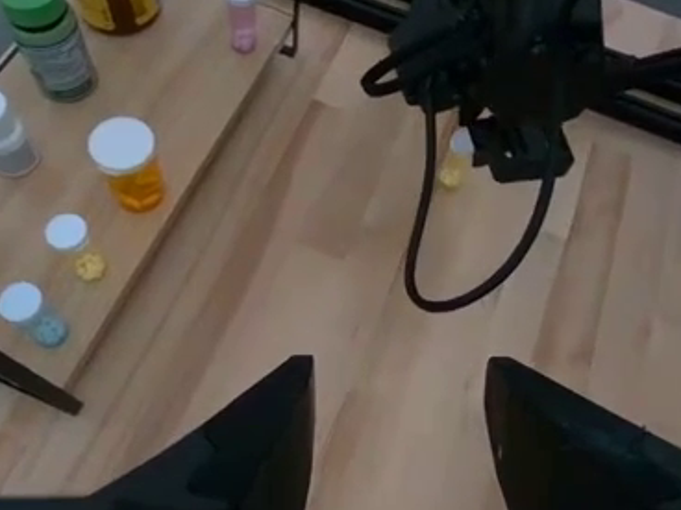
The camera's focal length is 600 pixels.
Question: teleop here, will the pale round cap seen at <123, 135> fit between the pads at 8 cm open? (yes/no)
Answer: yes

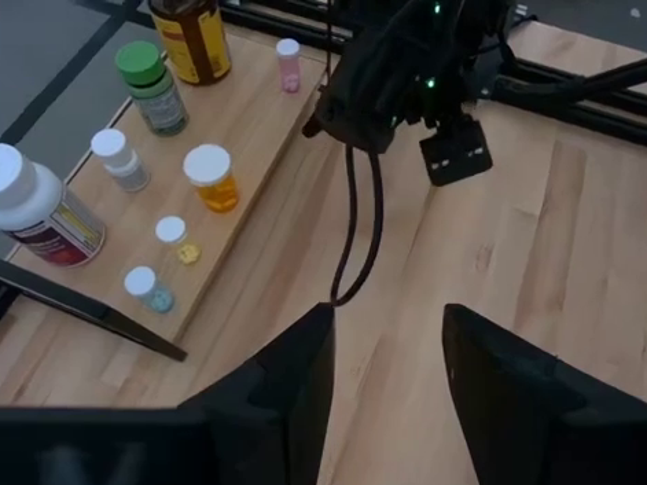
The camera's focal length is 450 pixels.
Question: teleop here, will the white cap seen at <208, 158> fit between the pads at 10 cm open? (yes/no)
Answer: yes

